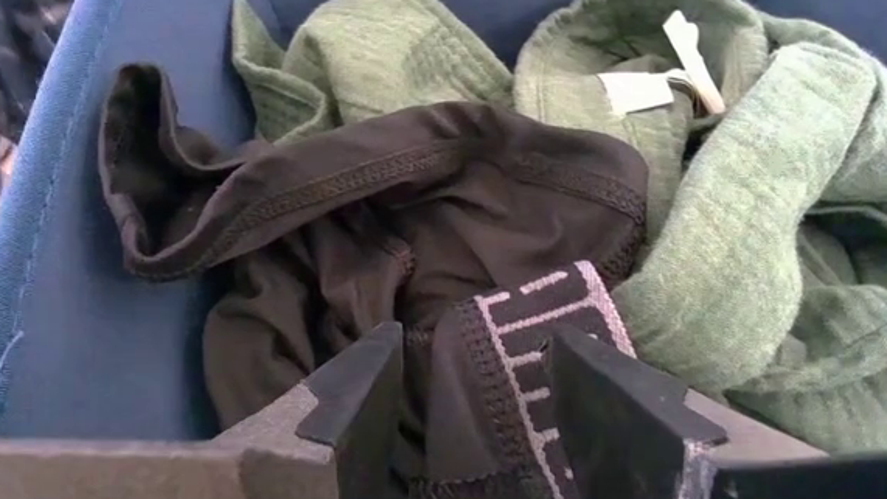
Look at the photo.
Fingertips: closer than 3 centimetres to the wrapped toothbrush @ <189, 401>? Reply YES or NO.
not visible
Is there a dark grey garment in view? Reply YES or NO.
YES
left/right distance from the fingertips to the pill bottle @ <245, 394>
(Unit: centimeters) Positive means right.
no pill bottle visible
